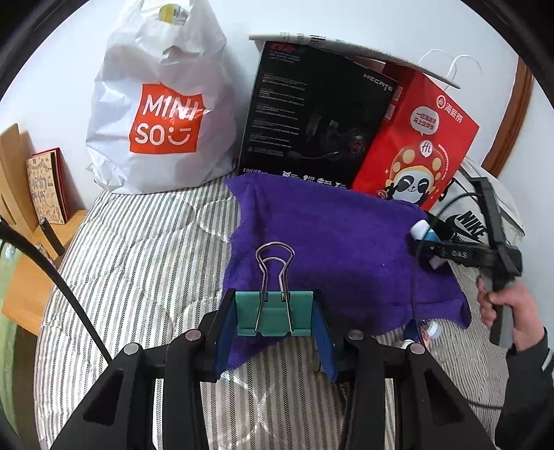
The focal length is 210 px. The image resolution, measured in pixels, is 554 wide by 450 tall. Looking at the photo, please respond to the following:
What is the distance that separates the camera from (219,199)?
297 mm

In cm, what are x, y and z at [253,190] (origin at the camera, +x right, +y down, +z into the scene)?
(-2.5, -6.4, 26.7)

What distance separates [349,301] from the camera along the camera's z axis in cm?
22.5

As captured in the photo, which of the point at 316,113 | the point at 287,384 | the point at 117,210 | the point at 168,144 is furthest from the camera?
the point at 316,113

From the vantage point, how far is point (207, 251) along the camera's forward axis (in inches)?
9.22

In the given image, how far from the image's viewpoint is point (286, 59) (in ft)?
0.66

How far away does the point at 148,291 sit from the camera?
185 mm

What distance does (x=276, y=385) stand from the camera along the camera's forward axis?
0.509 feet

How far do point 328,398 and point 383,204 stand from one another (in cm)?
31.0

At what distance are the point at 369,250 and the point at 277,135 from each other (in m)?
0.22

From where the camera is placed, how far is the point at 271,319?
0.11m

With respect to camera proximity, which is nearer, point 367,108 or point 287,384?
point 287,384

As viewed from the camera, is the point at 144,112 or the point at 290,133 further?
the point at 290,133

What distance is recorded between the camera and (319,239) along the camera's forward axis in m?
0.28

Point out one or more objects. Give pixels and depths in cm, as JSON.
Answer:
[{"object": "white Miniso bag", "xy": [162, 103], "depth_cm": 17.0}, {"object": "striped bed", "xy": [138, 262], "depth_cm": 20.0}, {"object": "green binder clip", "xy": [273, 313], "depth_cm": 10.9}, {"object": "blue bottle", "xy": [423, 233], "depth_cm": 26.9}, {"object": "black headset box", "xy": [311, 117], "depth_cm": 26.9}, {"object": "red panda bag", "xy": [415, 145], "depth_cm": 28.5}]

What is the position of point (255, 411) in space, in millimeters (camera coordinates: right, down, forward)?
(-15, 144, 136)

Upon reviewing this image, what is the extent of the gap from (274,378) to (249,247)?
0.408ft

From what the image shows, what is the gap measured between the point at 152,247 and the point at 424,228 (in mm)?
381
